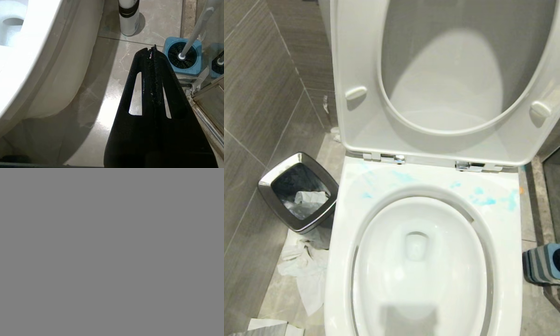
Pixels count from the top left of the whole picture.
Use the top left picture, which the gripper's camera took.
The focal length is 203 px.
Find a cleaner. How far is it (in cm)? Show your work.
Position in the image: (129, 3)
Endpoints: (118, 1), (139, 1)
Size in pixels = 139 - 118 = 21 px
Real size ~ 6.2 cm
Depth = focal length * real size / size in pixels = 203 * 6.2 / 21 = 59.9 cm
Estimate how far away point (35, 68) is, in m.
0.300
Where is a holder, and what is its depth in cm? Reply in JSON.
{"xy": [182, 56], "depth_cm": 56.2}
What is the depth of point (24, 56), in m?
0.299
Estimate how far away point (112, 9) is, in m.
0.785
